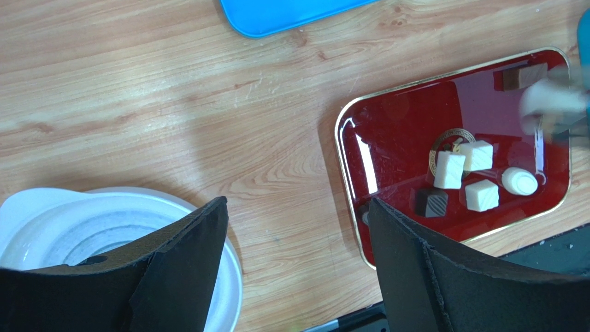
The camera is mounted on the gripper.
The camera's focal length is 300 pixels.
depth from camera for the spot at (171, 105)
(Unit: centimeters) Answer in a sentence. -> The depth of the spot at (171, 105) is 23.8 cm.
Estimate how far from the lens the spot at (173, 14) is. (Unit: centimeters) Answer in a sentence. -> Along the camera's viewing axis, the spot at (173, 14) is 22.5 cm out.
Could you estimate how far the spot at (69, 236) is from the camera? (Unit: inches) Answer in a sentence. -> Relative to the camera, the spot at (69, 236) sits at a depth of 9.2 in.
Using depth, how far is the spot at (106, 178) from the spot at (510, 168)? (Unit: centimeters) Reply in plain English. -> Straight-line distance, the spot at (106, 178) to the spot at (510, 168): 38.3 cm.
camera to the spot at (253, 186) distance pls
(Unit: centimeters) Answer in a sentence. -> The camera is separated from the spot at (253, 186) by 26.6 cm.
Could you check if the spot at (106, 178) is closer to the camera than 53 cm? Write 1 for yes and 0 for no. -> 1
